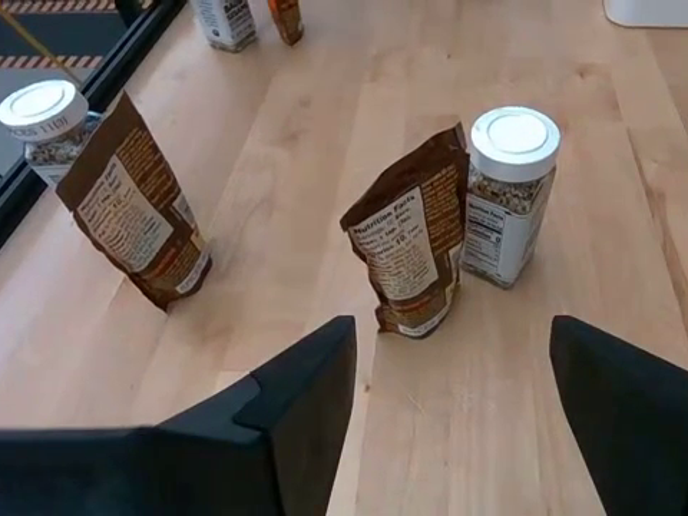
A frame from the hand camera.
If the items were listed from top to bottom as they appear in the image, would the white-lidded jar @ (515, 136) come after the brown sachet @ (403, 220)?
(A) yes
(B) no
B
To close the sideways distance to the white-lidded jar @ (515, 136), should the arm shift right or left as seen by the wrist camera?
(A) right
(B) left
A
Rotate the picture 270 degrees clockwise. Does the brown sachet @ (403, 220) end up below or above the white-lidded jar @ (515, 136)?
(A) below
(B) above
A
